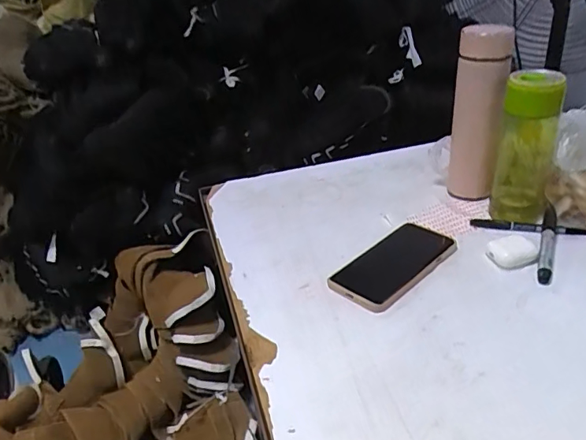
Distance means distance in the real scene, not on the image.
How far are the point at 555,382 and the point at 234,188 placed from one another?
539 millimetres

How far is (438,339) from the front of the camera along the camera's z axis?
49.5cm

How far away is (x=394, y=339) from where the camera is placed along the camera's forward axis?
49.9 centimetres

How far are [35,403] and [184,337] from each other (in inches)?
17.72

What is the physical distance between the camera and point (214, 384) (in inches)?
51.24

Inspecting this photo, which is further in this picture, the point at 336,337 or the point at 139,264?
the point at 139,264

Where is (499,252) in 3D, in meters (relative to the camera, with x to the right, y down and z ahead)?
(0.248, 0.039, 0.593)

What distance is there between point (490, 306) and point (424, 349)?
3.92 inches

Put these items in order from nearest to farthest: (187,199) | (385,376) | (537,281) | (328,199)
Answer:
(385,376)
(537,281)
(328,199)
(187,199)

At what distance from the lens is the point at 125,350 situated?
1.522 meters

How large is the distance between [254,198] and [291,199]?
0.187ft

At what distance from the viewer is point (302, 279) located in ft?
1.945

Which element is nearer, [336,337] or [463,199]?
[336,337]

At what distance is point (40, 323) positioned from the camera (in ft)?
5.836

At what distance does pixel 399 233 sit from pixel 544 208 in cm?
19.7

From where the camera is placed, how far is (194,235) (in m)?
1.376

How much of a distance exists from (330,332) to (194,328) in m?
0.841

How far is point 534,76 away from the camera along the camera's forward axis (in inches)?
22.95

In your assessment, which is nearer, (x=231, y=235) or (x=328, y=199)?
(x=231, y=235)

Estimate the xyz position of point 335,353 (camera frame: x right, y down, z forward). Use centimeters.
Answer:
(4.1, 13.0, 48.3)

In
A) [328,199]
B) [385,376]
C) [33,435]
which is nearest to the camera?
[385,376]

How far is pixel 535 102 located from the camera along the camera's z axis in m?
0.585

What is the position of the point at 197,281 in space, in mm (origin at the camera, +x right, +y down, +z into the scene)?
(-269, 174, 1401)
